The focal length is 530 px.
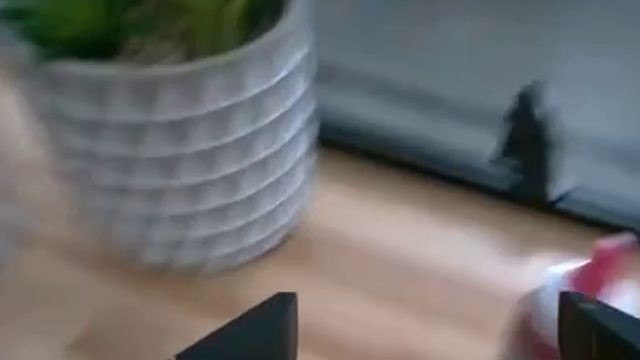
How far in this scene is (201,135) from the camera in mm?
220

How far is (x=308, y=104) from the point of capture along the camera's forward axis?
0.269 metres

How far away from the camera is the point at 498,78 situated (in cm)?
198.9

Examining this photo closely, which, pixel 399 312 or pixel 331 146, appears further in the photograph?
pixel 331 146

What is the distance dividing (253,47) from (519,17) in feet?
7.862

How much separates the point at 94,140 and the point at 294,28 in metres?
0.092

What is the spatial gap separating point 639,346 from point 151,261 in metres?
0.245

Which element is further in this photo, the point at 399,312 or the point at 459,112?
the point at 459,112

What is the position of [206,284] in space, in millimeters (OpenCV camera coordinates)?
(-59, 56, 282)

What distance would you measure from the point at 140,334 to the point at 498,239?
0.202 metres

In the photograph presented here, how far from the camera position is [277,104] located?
236mm

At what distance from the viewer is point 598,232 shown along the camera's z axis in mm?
301

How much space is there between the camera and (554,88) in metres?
1.914

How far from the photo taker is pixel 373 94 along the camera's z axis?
1928 millimetres

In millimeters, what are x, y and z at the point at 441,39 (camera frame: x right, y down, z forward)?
(516, -587, 2204)

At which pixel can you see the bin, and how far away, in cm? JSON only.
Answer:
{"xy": [174, 122], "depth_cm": 21.2}

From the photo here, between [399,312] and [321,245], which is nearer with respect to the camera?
[399,312]

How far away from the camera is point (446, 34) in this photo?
2236 mm
